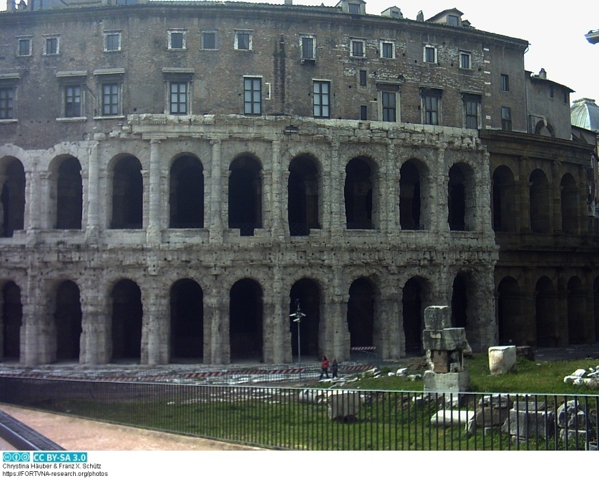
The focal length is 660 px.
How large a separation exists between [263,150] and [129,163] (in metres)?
7.07

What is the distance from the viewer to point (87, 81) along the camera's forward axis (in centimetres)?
3089

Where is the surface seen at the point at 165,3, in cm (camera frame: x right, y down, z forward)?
(-611, -1073, 3025)

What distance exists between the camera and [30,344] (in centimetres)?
2967

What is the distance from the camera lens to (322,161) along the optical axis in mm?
30516

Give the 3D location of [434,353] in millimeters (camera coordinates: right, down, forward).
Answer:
(3849, 3266, 18859)

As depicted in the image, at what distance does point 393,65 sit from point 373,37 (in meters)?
1.67

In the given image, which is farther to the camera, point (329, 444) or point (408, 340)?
point (408, 340)

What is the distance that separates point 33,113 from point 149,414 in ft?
65.9

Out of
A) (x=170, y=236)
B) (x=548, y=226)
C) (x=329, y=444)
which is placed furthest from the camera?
(x=548, y=226)

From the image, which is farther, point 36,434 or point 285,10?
point 285,10

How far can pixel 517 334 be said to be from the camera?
1366 inches

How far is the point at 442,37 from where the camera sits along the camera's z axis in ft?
111

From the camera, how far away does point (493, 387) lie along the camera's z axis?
1853cm

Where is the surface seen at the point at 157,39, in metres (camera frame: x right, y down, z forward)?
(-6.57, -9.22, 30.64)

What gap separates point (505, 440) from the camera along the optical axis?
44.2ft

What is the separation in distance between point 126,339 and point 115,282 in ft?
12.3

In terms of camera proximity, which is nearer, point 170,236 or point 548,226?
point 170,236

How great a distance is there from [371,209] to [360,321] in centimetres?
584

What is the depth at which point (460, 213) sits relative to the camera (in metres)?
36.2

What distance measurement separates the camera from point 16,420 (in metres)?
15.6

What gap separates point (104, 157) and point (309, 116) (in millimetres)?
9574

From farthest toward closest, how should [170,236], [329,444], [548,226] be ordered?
[548,226], [170,236], [329,444]
